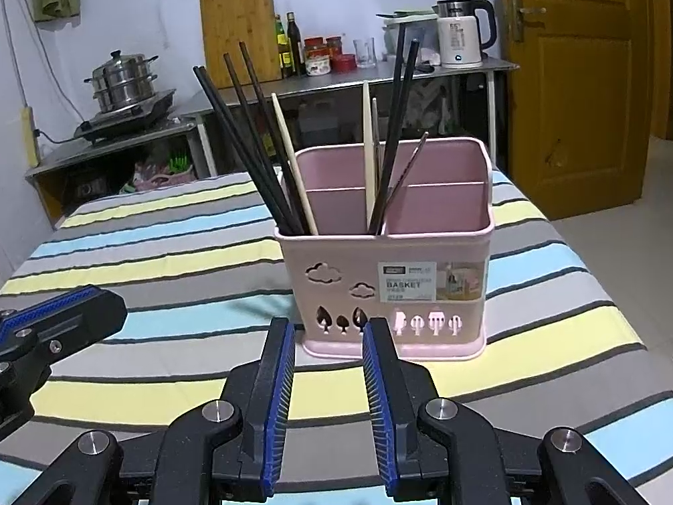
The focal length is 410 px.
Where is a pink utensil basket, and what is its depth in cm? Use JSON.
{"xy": [419, 275], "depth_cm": 26.3}
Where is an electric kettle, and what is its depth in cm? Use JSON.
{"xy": [463, 48], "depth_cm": 121.2}
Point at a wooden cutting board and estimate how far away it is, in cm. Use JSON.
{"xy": [236, 12], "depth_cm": 149.0}
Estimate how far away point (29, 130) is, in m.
1.244
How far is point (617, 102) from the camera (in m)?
1.413
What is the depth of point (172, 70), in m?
1.625
